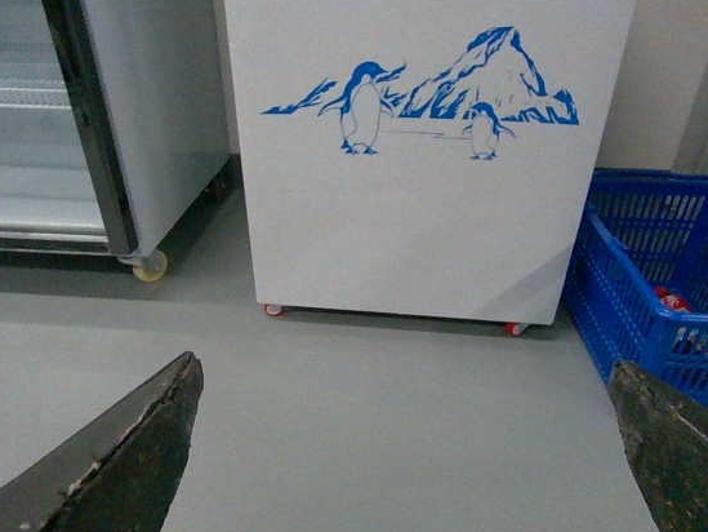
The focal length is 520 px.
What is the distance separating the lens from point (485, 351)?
86.7cm

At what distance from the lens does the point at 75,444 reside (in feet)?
0.237

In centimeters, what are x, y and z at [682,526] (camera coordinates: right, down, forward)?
(5.2, 4.1, 7.9)

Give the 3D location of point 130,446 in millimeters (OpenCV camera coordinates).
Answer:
(-32, 26, 75)

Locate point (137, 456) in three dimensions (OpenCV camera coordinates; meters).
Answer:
(-0.032, 0.028, 0.076)

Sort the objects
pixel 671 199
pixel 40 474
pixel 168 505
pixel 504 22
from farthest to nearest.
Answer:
pixel 671 199 → pixel 504 22 → pixel 168 505 → pixel 40 474

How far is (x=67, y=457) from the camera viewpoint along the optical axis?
0.070 meters

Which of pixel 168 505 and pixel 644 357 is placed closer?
pixel 168 505

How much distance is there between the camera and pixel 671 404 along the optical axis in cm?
8.2

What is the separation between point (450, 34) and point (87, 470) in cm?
64.4

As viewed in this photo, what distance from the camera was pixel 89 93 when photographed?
0.714m

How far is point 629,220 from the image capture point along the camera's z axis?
3.209ft

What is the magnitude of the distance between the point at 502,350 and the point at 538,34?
1.629 ft

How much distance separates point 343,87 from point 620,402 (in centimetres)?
63.4

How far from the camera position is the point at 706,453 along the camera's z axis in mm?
74

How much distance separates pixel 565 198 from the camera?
0.717m

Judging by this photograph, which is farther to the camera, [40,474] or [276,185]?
[276,185]

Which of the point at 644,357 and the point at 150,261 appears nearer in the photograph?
the point at 644,357

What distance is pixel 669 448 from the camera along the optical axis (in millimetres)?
81

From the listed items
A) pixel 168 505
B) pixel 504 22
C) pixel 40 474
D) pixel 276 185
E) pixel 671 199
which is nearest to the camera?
pixel 40 474

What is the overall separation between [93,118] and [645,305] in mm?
803

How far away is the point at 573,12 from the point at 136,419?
2.194ft

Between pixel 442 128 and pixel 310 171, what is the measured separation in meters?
0.194
